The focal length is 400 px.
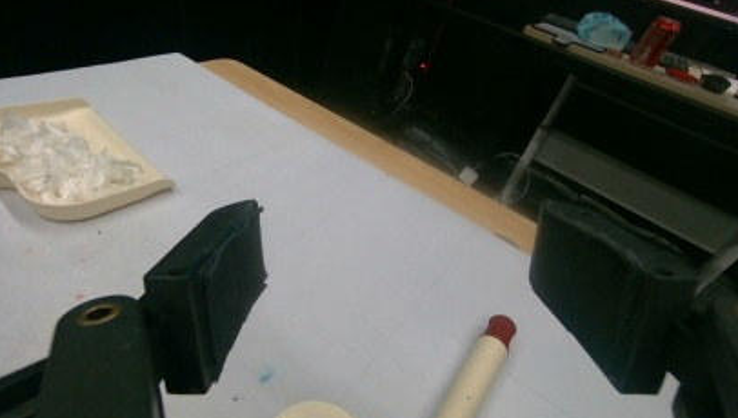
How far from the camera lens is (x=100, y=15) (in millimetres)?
1107

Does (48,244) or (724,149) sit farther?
(724,149)

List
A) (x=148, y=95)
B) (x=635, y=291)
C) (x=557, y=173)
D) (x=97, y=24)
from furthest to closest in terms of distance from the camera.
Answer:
(x=557, y=173) > (x=97, y=24) > (x=148, y=95) > (x=635, y=291)

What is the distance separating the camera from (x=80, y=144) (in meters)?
0.356

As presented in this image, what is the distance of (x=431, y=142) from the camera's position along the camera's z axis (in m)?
2.038

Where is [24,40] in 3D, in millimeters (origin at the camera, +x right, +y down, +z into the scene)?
(-873, -427, 994)

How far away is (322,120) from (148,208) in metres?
0.296

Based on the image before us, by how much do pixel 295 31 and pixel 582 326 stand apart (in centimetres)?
157.3

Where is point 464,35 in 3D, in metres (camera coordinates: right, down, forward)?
(0.431, -0.786, 1.790)

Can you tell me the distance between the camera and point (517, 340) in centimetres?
32.1

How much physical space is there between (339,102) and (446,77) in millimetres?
629

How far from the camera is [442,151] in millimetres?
1984

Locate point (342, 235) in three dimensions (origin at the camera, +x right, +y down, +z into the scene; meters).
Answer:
(-0.025, 0.025, 0.372)

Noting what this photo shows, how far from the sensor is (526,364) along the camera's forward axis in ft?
1.003

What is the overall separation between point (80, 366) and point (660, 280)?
8.8 cm

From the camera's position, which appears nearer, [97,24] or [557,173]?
[97,24]

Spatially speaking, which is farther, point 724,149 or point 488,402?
point 724,149

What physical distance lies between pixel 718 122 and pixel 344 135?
2.722ft

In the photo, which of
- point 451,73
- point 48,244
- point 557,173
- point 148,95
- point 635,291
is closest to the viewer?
point 635,291

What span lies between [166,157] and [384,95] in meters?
1.613

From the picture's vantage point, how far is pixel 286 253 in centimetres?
33.8

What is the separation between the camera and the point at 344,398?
25.3 cm

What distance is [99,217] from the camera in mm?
321
